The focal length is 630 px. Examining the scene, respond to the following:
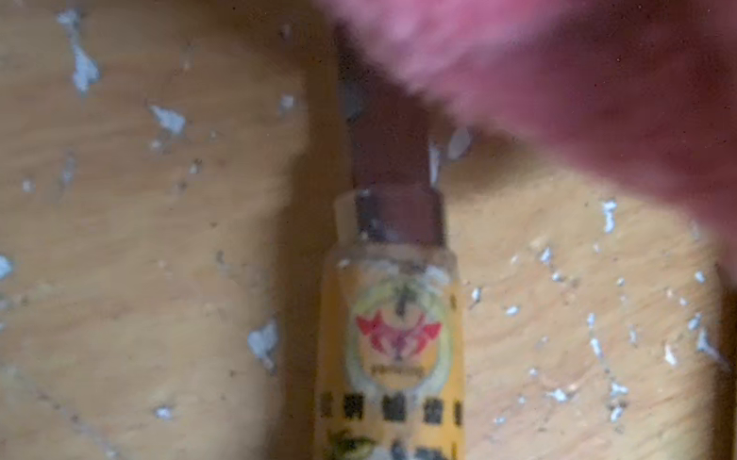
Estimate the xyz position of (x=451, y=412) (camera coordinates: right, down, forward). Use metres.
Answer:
(0.012, 0.024, 0.085)

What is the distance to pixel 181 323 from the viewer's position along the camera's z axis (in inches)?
3.77

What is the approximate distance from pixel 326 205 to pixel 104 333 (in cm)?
4.0

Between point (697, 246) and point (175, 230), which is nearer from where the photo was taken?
point (175, 230)

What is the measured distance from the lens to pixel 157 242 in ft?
0.321

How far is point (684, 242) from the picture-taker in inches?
5.48

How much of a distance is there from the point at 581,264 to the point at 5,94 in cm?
10.2

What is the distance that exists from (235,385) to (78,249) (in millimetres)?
29

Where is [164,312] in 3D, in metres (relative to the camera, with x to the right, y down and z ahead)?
(-0.031, 0.012, 0.095)

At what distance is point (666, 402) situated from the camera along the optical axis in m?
0.128

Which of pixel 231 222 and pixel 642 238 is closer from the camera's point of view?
pixel 231 222

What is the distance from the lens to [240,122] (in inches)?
4.23

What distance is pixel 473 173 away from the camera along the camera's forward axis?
122mm

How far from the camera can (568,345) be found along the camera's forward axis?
122 millimetres

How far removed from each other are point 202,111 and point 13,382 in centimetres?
4.7

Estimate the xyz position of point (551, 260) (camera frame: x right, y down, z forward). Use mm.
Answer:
(36, 6, 125)

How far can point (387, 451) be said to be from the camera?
0.080m

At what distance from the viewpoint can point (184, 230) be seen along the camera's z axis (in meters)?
0.100

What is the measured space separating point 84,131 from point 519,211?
3.01 inches

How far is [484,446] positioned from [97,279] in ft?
0.227

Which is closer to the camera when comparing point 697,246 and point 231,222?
point 231,222
